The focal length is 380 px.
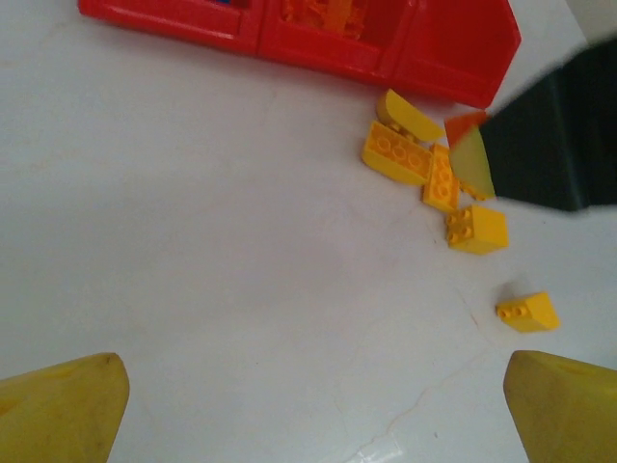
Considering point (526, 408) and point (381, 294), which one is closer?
point (526, 408)

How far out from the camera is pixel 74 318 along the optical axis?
21.5cm

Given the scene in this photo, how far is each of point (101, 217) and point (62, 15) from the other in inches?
6.16

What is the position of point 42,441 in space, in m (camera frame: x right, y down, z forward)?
(-0.047, 0.037, 0.067)

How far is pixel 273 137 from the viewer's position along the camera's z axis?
30.5 cm

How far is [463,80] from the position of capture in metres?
0.360

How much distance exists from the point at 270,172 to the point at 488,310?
0.740 feet

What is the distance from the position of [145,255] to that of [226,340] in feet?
0.247

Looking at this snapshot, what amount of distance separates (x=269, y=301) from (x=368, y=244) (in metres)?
0.096

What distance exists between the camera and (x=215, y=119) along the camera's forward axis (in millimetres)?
291

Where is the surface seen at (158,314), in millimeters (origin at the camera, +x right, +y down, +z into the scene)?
(-93, 52, 232)

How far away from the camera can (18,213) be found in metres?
0.220

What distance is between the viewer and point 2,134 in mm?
230

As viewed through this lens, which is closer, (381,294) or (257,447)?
(257,447)

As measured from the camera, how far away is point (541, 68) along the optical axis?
50.4cm

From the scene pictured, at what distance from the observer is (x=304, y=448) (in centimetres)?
24.0

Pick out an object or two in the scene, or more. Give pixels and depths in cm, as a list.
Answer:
- tray (323, 56): 31.0 cm

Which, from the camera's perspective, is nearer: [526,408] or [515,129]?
[526,408]
